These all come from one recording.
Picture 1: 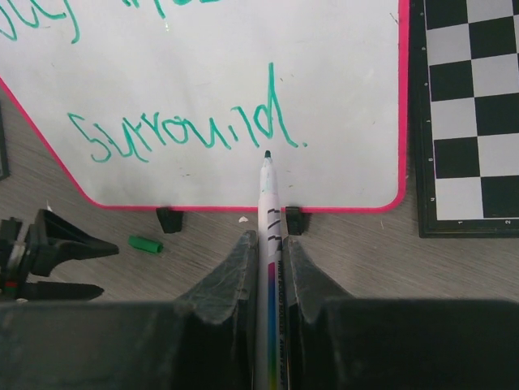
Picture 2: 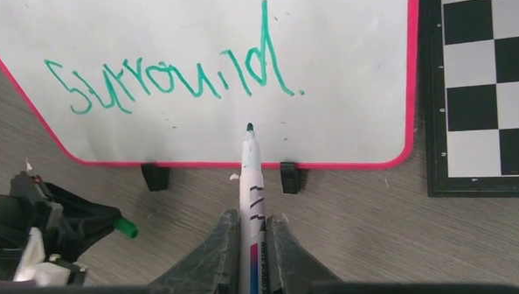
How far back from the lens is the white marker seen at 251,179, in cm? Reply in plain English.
The range from the camera to the white marker seen at 251,179 is 15.1 centimetres.
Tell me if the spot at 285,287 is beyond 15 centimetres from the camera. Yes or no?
no
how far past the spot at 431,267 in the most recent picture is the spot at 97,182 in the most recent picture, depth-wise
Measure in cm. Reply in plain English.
The spot at 97,182 in the most recent picture is more remote from the camera than the spot at 431,267 in the most recent picture by 12.9 centimetres.
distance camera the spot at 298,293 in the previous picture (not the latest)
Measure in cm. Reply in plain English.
The photo places the spot at 298,293 in the previous picture (not the latest) at a depth of 8.3 centimetres.
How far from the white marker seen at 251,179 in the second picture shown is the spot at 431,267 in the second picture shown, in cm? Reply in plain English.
A straight line from the spot at 431,267 in the second picture shown to the white marker seen at 251,179 in the second picture shown would be 22.6 centimetres long.
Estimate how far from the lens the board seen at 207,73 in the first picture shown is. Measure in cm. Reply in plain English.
The estimated depth of the board seen at 207,73 in the first picture shown from the camera is 26.6 centimetres.
